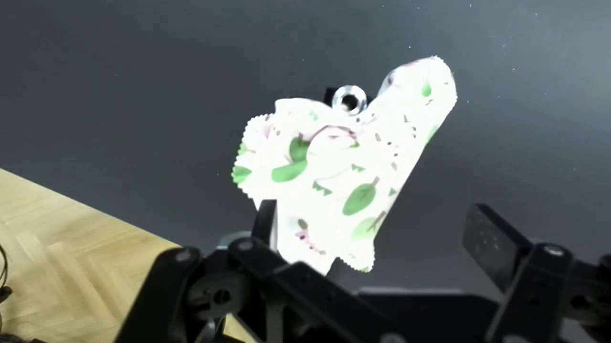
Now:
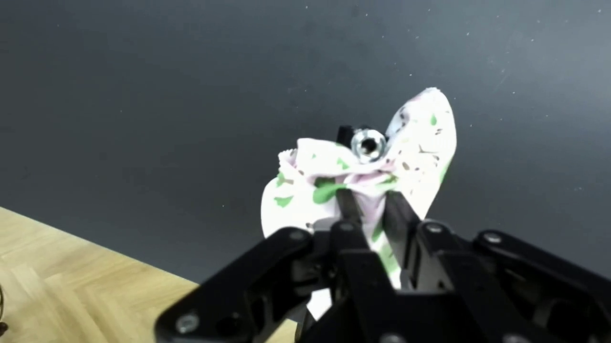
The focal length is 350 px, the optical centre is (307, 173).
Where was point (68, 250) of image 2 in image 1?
[71, 219]
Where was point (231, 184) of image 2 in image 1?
[226, 152]
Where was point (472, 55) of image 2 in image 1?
[473, 28]
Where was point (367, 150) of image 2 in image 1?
[348, 107]
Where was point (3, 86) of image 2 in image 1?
[1, 45]
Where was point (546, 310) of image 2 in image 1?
on the gripper
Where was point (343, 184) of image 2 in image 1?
moved
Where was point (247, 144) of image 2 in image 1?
[244, 112]
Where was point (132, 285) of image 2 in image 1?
[133, 255]
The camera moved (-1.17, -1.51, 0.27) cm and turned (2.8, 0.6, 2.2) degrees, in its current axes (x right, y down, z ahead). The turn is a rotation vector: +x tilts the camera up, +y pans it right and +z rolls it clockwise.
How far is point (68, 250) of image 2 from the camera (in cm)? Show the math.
In image 1: (71, 219)
Lens distortion: small
Corrected for the turn = (71, 219) rotated by (-2.8, -0.6, -2.2) degrees = (66, 246)
Shift in y = 246 − 250 = -4 px, too small to triangulate
Depth ≈ 138.5 cm
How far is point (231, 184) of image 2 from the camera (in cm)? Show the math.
In image 1: (226, 152)
Lens distortion: small
Corrected for the turn = (226, 152) rotated by (-2.8, -0.6, -2.2) degrees = (222, 172)
Shift in y = 172 − 184 = -12 px
Pixels from centre = 172 − 173 = -1 px
Depth = (focal length × move down − pixels from centre × move ahead) ÷ shift = (350 × (-1.51) − (-1) × 0.27) ÷ (-12) = (-528.5 − (-0.27)) ÷ (-12) = -528.23 ÷ (-12) = 44.0 cm
